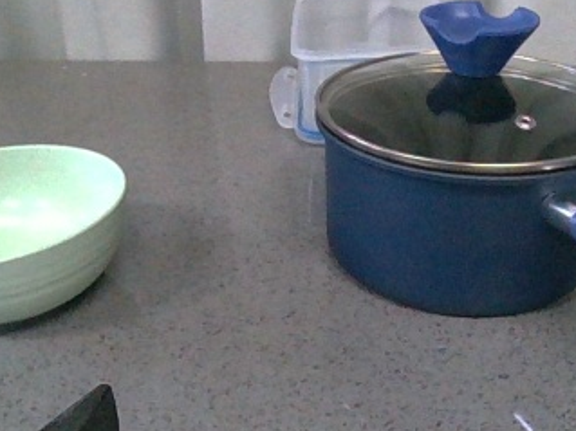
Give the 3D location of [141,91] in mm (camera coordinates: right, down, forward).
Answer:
(-137, -118, 699)

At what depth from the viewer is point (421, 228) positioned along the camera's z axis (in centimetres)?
34.0

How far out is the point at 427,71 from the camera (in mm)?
417

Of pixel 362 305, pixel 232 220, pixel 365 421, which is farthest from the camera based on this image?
pixel 232 220

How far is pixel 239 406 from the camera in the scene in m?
0.314

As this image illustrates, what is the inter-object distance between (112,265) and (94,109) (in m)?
0.278

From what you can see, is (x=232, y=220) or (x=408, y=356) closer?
(x=408, y=356)

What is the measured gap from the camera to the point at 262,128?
600 millimetres

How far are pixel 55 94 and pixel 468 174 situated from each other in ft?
1.618

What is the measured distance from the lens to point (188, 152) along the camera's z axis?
1.852 feet

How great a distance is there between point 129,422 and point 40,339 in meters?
0.081

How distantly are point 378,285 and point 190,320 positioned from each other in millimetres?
99

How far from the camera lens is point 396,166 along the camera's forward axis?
0.329 m

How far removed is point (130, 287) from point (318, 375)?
0.127 metres

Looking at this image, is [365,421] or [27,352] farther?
[27,352]

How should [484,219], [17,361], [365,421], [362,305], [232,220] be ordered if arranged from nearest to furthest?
[365,421], [484,219], [17,361], [362,305], [232,220]

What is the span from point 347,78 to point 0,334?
0.231 meters

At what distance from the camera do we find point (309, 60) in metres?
0.534

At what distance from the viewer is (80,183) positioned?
16.78 inches

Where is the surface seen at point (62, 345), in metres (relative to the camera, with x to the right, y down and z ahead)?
(-0.110, 0.064, 0.358)

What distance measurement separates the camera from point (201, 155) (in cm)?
55.6

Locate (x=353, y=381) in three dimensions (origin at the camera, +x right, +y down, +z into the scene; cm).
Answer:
(3.0, 7.6, 32.5)

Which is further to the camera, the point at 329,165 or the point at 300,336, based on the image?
the point at 329,165
